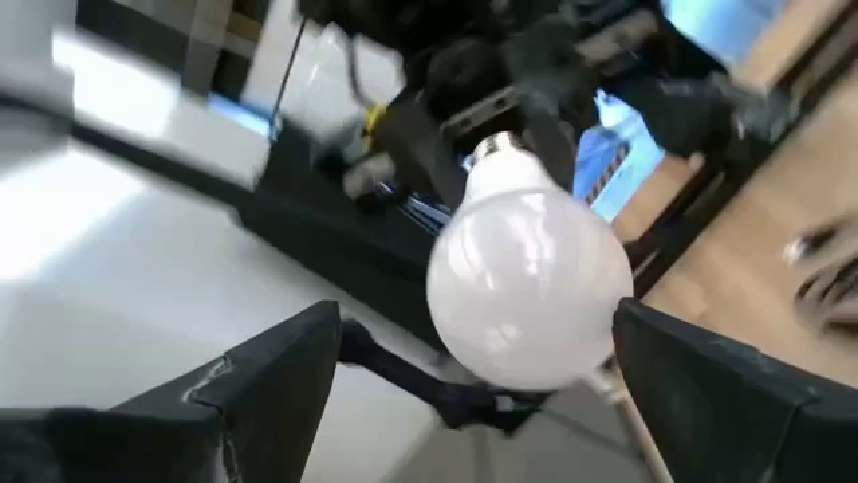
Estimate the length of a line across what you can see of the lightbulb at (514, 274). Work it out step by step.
Actual span ≈ 5.5 cm
Edges: (453, 218), (605, 358)
Apparent span = √((605 - 453)² + (358 - 218)²) = 207 px
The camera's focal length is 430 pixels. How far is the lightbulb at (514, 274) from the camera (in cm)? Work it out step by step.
Distance from the camera = focal length × actual span / apparent span = 430 × 5.5 / 207 = 11.4 cm
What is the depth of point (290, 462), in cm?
7.9
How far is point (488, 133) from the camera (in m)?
0.220
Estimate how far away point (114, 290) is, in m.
2.531
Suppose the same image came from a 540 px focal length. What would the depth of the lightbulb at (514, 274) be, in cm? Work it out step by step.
Distance from the camera = focal length × actual span / apparent span = 540 × 5.5 / 207 = 14.3 cm
